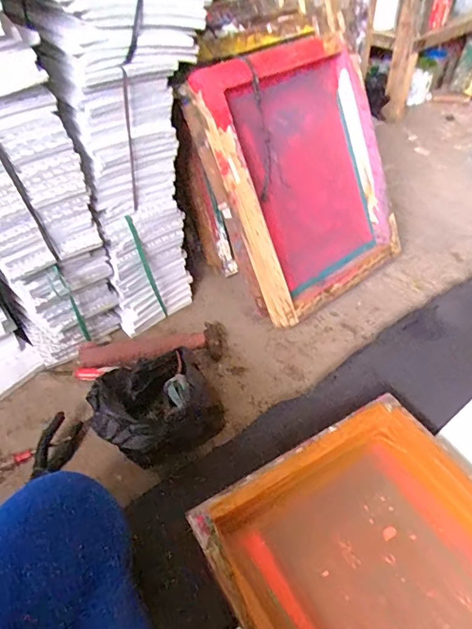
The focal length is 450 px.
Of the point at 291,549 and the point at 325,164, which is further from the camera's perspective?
the point at 325,164

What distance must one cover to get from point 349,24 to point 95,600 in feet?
3.23

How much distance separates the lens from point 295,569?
574mm

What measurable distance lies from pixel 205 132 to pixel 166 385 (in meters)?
0.42

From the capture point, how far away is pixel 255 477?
2.061 feet

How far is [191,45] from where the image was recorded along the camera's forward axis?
26.16 inches

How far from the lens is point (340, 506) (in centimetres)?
62.7

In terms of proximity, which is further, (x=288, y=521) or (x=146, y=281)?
(x=146, y=281)

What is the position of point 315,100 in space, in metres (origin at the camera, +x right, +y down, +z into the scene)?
(0.149, -0.402, 0.846)

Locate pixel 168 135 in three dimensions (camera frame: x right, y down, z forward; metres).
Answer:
(-0.114, -0.300, 0.755)

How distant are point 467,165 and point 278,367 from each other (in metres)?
0.88

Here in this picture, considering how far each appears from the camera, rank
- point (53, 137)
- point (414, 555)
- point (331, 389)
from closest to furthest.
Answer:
point (414, 555) → point (53, 137) → point (331, 389)

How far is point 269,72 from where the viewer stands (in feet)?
2.53

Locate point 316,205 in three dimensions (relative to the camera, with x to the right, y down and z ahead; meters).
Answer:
(0.161, -0.219, 0.904)

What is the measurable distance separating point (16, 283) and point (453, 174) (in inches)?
44.49

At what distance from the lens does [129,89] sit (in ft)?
2.16

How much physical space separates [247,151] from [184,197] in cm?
14.9

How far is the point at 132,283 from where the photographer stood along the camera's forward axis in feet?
2.82

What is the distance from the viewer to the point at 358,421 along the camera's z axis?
68.1 cm

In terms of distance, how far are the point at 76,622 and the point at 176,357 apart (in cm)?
38.1

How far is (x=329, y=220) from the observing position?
93.0 cm

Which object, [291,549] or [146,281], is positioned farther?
[146,281]

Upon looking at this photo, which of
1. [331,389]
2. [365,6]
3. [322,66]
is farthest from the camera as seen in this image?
[365,6]
